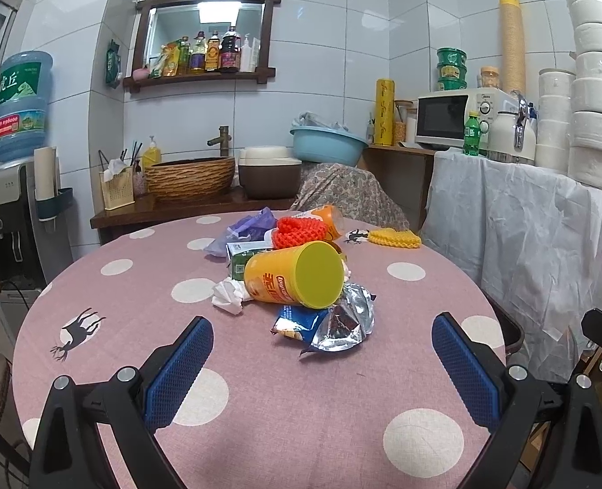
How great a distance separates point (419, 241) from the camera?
0.53 m

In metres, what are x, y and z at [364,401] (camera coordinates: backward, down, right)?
(-0.207, 0.139, 0.054)

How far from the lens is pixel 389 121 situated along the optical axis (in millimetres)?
1230

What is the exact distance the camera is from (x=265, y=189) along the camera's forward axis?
93.9 cm

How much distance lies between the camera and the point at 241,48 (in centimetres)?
103.3

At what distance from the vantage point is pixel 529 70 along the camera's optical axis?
0.66 m

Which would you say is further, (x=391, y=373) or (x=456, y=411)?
(x=391, y=373)

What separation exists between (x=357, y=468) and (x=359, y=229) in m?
0.55

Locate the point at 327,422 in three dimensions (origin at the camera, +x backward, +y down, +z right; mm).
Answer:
(-189, 146, 19)

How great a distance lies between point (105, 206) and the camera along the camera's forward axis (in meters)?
0.90

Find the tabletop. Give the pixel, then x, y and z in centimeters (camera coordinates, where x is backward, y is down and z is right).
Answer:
(277,407), at (-20.4, 14.0, -2.2)

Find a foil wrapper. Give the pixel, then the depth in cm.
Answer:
(344, 323), 25.7 cm

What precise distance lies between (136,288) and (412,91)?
57.44 inches

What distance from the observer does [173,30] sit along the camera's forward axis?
957mm

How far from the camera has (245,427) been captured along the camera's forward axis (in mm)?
182

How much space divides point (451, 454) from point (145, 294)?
421 millimetres

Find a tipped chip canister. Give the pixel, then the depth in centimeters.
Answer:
[297,275], 25.9 centimeters

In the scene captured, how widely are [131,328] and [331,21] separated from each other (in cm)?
164.0

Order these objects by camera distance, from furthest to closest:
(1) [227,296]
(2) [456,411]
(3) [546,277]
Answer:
1. (3) [546,277]
2. (1) [227,296]
3. (2) [456,411]

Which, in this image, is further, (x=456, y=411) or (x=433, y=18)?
(x=433, y=18)
